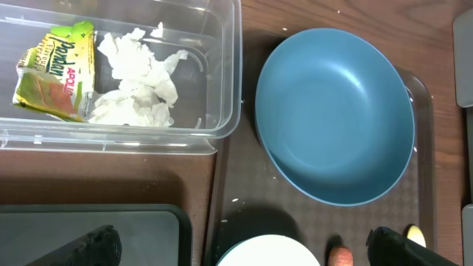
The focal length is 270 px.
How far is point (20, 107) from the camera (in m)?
0.189
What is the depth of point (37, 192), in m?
0.246
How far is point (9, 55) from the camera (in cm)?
25.6
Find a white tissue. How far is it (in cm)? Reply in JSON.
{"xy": [130, 105], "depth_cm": 25.1}
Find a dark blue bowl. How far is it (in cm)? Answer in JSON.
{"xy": [335, 115], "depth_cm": 34.5}
